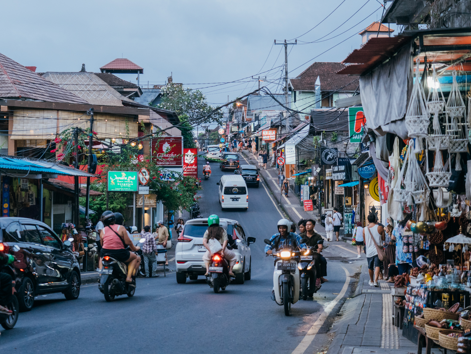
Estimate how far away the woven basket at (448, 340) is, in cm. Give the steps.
Edge pixels: (438, 337), (457, 340)
True span ≈ 21.4 cm
Apparent span = √((457 - 438)² + (340 - 337)²) = 19 px
Focal length ≈ 570 px
Depth = focal length · true span / apparent span = 570 · 21.4 / 19 = 642.0 cm
